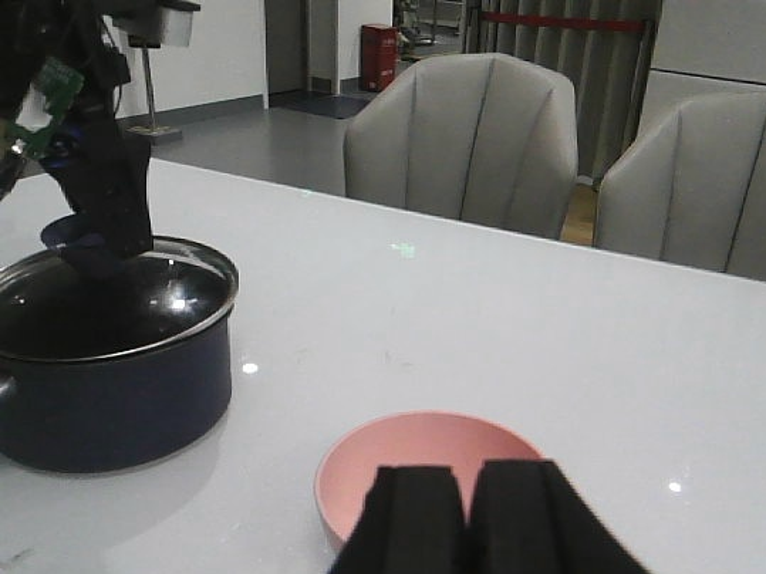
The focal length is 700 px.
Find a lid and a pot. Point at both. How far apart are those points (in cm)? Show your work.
Lid: at (61, 316), depth: about 44.9 cm
Pot: at (115, 363), depth: about 41.8 cm
Difference in the image plane: about 5.7 cm
Depth difference = 44.9 - 41.8 = 3.1 cm
Distance = sqrt(difference in the image plane^2 + depth difference^2) = sqrt(5.7^2 + 3.1^2) = 6.5 cm
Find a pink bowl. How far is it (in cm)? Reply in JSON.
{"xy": [444, 439], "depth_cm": 44.9}
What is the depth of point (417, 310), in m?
0.713
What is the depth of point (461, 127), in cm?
144.9
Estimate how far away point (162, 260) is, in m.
0.528
